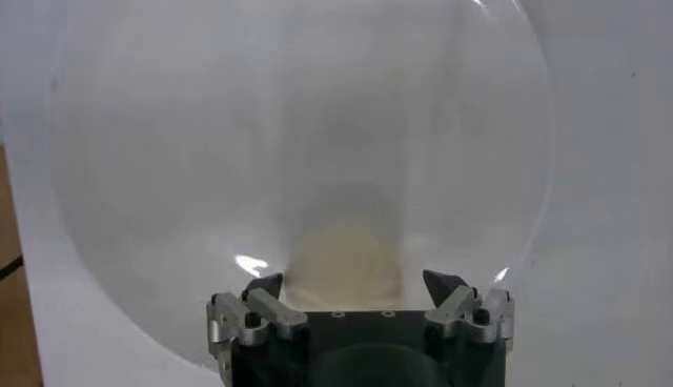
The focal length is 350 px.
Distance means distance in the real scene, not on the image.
Input: How far is the point at <526, 163> to the point at <605, 137>?
Output: 7.8cm.
Input: At what distance from the camera does the point at <526, 163> appear?
Output: 23.8cm.
Input: Where along the depth axis is the point at <419, 243>, counting from the camera?
Output: 25.1cm.
Input: How far off is the point at <239, 104> from whoever took this picture?
Output: 22.6cm.
Input: Depth reading at the point at <31, 98>?
Output: 21.7cm.
Input: Compute the depth of the point at <84, 331> in camera coordinates.
Output: 24.0cm.
Input: Depth to the point at <245, 159>, please.
Output: 23.2cm.
Input: From the camera's point of view, is the point at <605, 137> more than 12cm away?
Output: Yes.
